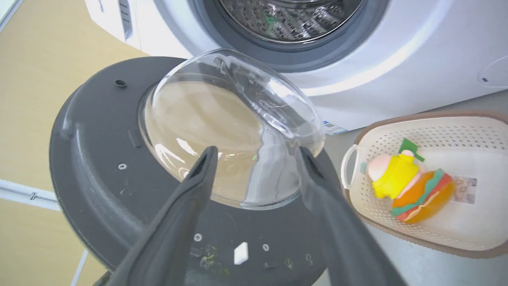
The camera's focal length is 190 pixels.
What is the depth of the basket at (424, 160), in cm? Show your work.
Actual size ≈ 24.7 cm
Edge pixels: (424, 113), (424, 246)
Size in the image = 246 − 113 = 133 px
Distance = focal length × actual size ÷ size in the image = 190 × 24.7 ÷ 133 = 35.3 cm
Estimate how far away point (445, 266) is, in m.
0.377
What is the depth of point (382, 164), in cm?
46.7
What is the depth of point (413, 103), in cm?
47.9
